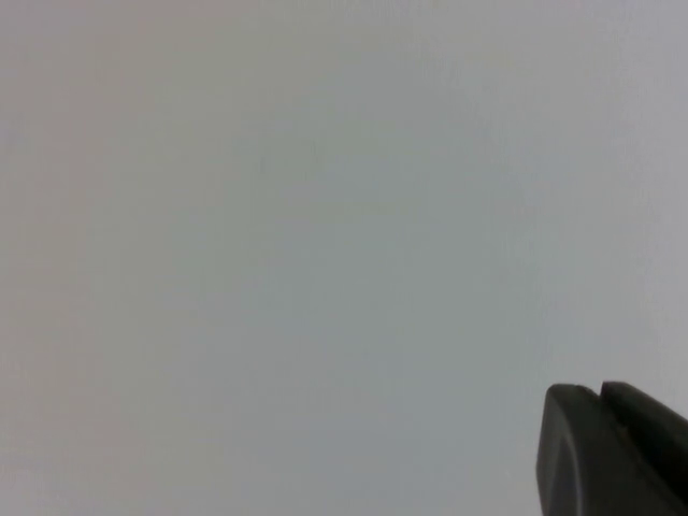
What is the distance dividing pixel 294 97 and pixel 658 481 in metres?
0.30

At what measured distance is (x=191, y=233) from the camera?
35.7 cm

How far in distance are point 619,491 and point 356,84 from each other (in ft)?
0.97

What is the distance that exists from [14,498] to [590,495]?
379 millimetres

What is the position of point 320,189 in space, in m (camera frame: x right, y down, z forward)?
(-0.014, -0.041, 0.353)

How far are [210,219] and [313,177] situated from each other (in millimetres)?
61

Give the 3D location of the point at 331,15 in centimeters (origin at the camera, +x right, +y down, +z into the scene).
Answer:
(-0.8, -13.0, 34.4)

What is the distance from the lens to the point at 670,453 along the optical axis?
0.09 metres

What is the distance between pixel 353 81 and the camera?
0.35 meters

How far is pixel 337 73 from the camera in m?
0.35

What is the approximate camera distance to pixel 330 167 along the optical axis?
35.2cm

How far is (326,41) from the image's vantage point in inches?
13.60

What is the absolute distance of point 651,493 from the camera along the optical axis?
7.8 cm

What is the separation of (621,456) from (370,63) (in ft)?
0.96

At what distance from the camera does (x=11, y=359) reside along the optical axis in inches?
14.32

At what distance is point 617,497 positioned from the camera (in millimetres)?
78

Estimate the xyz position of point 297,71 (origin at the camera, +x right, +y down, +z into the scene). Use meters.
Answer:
(-0.026, -0.102, 0.347)
